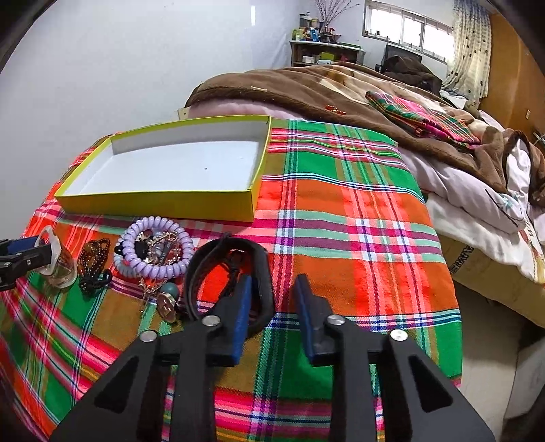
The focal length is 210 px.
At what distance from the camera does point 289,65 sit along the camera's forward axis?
1742 millimetres

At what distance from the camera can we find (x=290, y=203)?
0.591 feet

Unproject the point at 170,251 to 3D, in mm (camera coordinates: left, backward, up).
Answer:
(71, -136, -17)

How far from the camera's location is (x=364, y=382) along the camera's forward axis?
4.4 cm

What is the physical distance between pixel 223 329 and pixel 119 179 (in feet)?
0.84

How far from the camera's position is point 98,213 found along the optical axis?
17.7 centimetres

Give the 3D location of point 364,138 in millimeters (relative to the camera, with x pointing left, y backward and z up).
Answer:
(-140, -270, 135)

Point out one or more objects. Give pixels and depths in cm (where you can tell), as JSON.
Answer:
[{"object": "folded plaid cloth", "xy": [422, 119], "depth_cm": 36.5}, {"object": "brown blanket", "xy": [307, 88], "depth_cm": 45.9}, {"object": "purple spiral hair tie", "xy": [153, 248]}, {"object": "black band", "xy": [235, 279]}, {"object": "gold chain", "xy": [164, 303]}]

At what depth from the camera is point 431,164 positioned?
13.23 inches

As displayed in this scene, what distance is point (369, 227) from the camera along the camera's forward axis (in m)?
0.16

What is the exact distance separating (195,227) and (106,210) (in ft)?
0.37

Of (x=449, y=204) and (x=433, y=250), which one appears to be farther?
(x=449, y=204)

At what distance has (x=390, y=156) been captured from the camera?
0.24m

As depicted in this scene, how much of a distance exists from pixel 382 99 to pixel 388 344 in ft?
2.30

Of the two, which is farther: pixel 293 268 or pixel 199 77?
pixel 199 77

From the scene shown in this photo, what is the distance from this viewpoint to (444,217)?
339 mm

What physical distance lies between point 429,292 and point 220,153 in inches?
10.04
